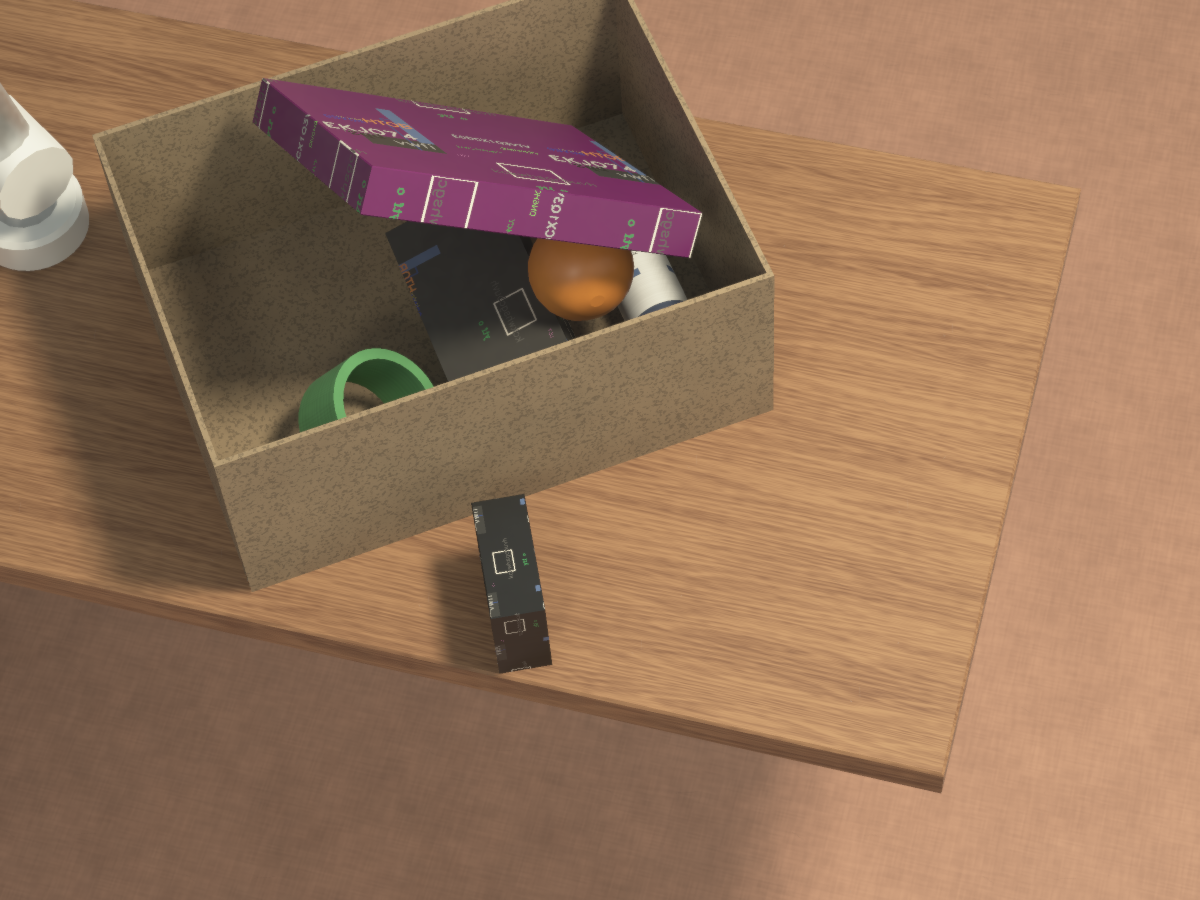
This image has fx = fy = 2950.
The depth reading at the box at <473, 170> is 196 centimetres.
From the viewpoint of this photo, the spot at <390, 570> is 210 centimetres away.
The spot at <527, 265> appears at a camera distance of 212 centimetres.
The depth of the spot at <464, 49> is 217 centimetres.
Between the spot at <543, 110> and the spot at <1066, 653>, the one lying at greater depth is the spot at <1066, 653>.
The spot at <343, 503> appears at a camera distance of 204 centimetres.
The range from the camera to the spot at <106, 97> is 234 centimetres.
